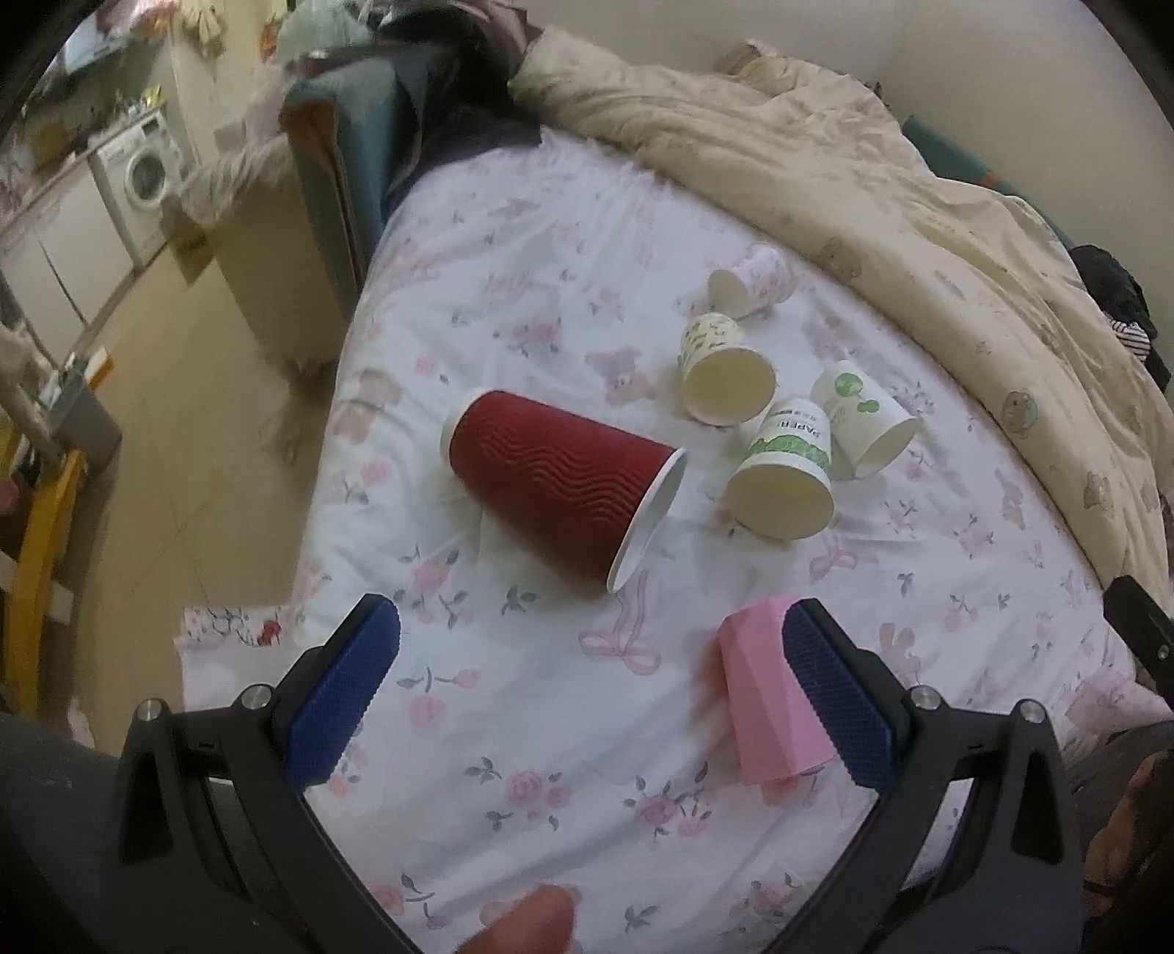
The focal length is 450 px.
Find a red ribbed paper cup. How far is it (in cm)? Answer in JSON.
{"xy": [588, 492], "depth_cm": 21.3}
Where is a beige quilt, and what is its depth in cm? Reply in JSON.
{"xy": [789, 144], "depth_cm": 59.6}
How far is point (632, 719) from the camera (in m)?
0.216
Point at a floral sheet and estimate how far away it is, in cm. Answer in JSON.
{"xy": [548, 730], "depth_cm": 20.6}
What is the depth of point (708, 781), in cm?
20.0
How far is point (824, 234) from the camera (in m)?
0.446
